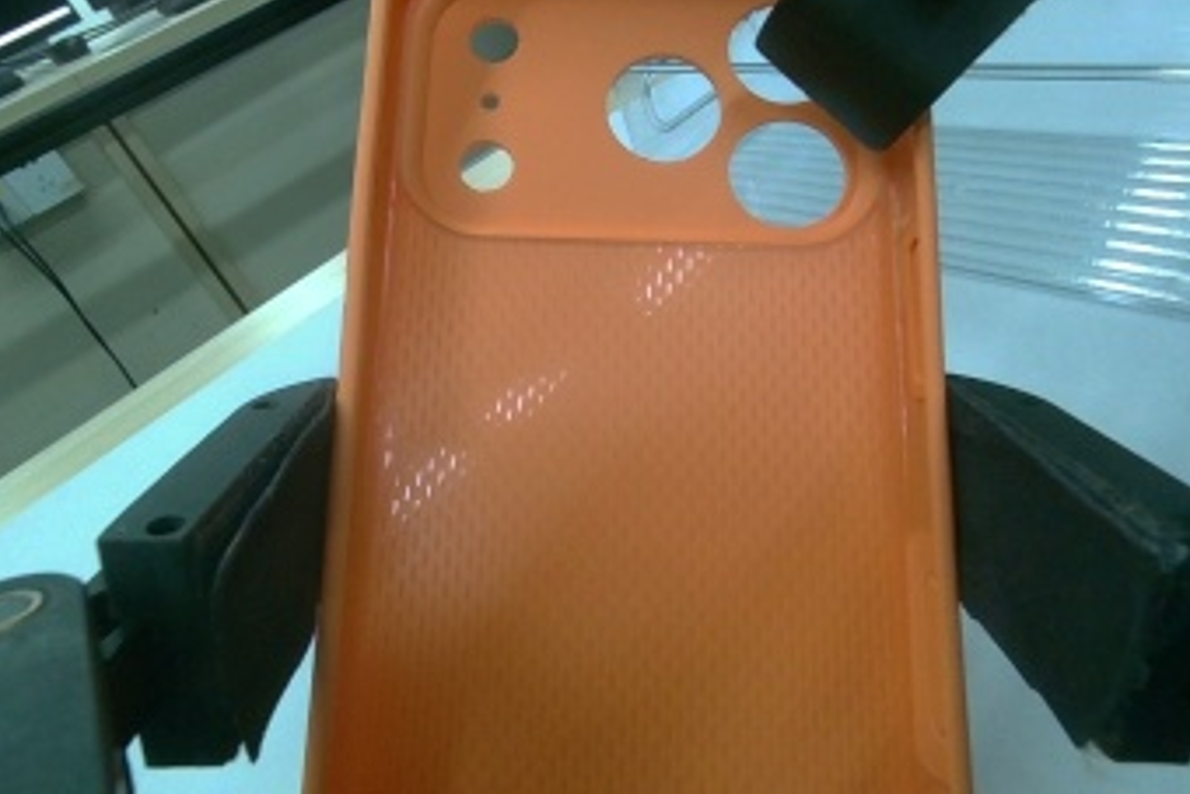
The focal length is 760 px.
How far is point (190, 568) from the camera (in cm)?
6.1
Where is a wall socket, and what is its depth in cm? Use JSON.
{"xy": [33, 190], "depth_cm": 118.6}
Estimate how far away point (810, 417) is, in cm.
9.1
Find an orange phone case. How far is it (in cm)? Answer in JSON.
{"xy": [638, 589], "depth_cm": 8.8}
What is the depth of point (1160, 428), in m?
0.191
